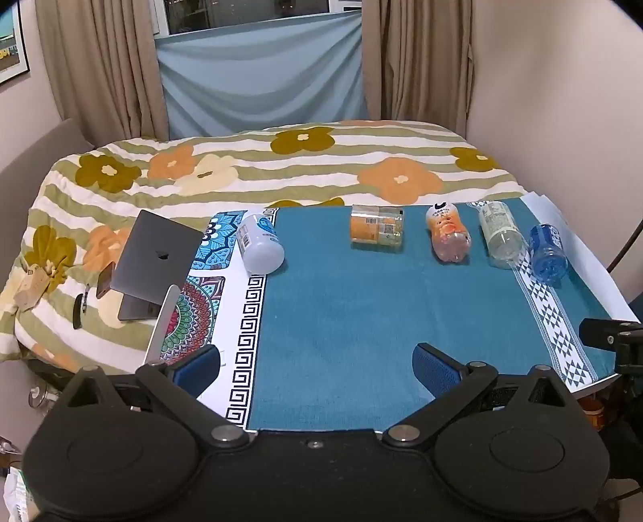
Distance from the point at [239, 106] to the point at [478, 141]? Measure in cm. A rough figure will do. 132 centimeters.
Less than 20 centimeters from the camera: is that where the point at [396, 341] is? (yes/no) No.
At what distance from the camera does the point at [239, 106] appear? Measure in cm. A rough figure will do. 144 centimeters.
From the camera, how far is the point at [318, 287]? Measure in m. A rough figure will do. 0.42 meters.
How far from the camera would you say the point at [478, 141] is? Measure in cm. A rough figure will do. 128 centimeters.
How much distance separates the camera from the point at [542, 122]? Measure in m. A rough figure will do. 0.79 meters.
